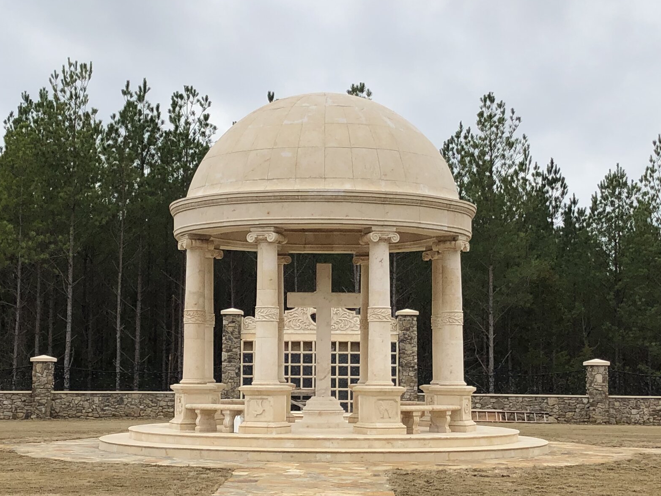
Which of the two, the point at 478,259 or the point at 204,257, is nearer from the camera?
the point at 204,257

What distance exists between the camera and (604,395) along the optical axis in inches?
1350

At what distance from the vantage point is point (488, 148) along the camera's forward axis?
4693 cm

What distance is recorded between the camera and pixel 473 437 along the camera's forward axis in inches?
787

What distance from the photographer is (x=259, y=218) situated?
1998 centimetres

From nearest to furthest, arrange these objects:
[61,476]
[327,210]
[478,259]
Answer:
[61,476] < [327,210] < [478,259]

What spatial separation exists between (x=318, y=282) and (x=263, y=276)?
3365mm

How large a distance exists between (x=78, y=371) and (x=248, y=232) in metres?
24.1

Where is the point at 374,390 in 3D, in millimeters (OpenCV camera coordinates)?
(822, 2648, 19926)

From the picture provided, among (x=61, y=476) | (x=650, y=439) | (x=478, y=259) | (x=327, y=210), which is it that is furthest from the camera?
(x=478, y=259)

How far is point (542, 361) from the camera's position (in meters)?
48.4

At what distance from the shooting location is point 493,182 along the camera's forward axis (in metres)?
46.2

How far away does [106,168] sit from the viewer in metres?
43.6

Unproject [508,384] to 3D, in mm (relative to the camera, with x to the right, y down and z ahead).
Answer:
(6697, 5125, 40585)

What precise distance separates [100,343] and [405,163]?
31.5m

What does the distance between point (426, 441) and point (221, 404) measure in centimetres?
431

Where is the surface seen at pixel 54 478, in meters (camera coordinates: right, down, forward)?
(-3.85, 3.22, 14.90)

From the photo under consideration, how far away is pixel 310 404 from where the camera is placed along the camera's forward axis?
22.0m

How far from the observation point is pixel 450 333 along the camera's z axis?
21775 mm

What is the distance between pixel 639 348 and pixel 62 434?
108ft

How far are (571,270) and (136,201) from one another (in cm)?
2006

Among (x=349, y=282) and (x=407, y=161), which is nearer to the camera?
(x=407, y=161)
